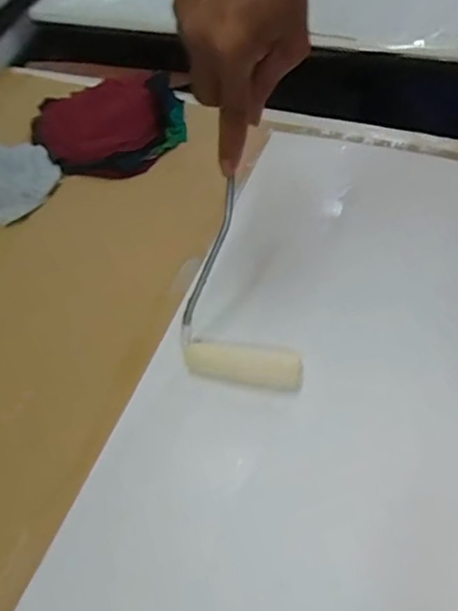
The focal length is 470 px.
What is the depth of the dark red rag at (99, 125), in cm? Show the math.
Opposite edges: (33, 144), (176, 94)
True size: about 19.4 cm
Size in the image = sqrt((176 - 33)^2 + (144 - 94)^2) = 151 px
Distance = focal length * true size / size in the image = 470 * 19.4 / 151 = 60.4 cm
